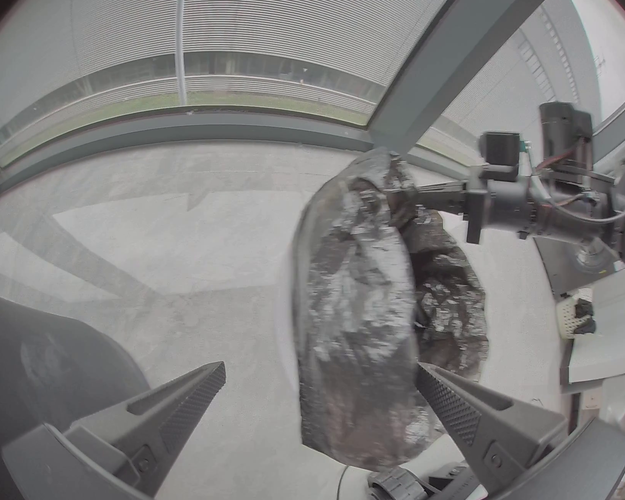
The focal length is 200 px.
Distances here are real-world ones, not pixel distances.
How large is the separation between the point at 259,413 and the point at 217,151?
57.3 centimetres

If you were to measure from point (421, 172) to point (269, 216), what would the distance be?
638 millimetres

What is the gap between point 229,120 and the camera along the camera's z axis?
1.472 ft

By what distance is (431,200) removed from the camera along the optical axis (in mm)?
185

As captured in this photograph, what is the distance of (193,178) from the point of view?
1.321 feet

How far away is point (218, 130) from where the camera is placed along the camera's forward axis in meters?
0.446

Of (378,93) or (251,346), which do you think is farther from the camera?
(378,93)

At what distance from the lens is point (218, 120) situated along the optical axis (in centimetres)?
43.8

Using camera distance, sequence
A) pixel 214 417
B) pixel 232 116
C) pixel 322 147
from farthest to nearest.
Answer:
pixel 322 147, pixel 232 116, pixel 214 417

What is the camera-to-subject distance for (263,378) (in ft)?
0.934

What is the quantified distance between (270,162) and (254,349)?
42.9 cm

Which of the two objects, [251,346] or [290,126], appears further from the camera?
[290,126]

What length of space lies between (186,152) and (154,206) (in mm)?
169

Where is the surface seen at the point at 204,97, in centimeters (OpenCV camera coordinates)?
(-28.2, -40.6, 41.2)

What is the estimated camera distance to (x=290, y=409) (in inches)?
10.72

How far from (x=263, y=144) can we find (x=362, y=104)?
1.065 feet

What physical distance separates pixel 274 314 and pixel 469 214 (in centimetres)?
31.9

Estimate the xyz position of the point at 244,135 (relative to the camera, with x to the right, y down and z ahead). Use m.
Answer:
(-0.181, -0.308, 0.482)

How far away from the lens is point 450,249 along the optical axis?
20.0 centimetres

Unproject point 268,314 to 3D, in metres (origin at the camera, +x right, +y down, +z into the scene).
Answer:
(-0.077, 0.113, 0.334)

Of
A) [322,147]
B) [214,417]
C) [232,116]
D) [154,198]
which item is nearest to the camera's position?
[214,417]

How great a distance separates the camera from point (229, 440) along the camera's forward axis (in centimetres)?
22.1

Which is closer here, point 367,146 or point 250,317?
point 250,317
